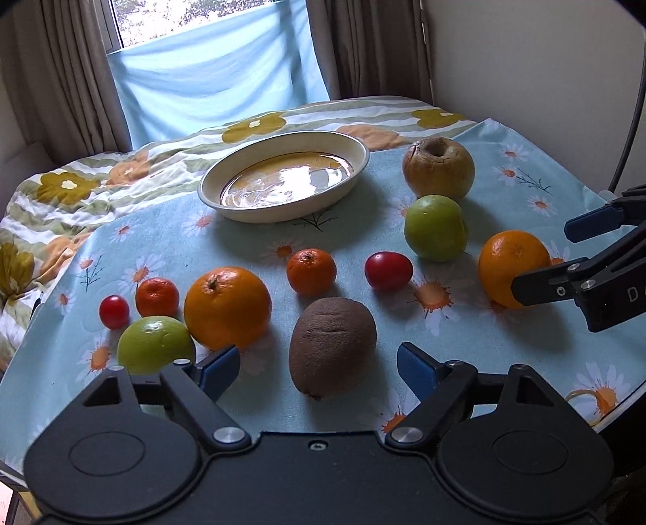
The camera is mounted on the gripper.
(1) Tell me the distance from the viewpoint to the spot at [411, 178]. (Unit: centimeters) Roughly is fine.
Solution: 26 centimeters
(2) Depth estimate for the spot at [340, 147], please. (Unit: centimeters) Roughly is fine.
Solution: 36 centimeters
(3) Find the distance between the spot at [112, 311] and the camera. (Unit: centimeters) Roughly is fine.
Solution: 22 centimeters
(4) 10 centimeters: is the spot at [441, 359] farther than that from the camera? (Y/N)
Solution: Y
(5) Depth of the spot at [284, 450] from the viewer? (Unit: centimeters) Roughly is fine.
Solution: 6 centimeters
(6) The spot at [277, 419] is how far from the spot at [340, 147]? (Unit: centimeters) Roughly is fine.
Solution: 32 centimeters
